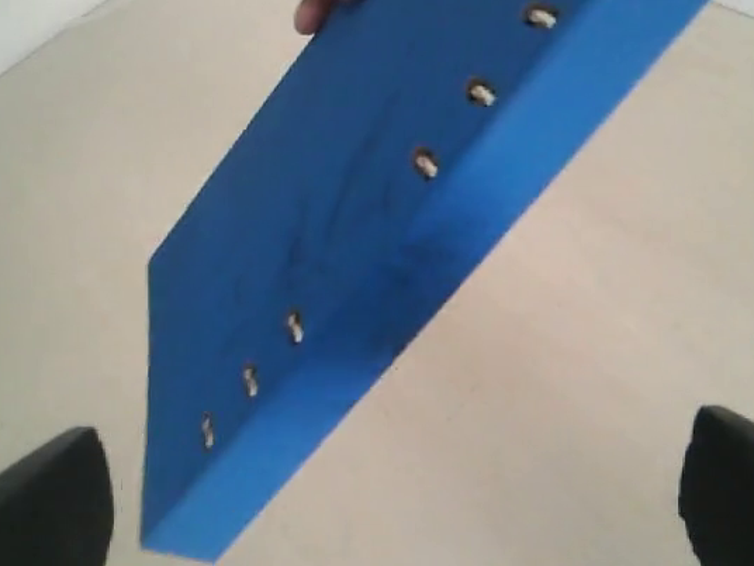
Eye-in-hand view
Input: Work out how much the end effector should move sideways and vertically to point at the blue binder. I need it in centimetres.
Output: Translate 1.1 centimetres to the right and 6.0 centimetres up.
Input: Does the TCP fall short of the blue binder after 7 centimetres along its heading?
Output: No.
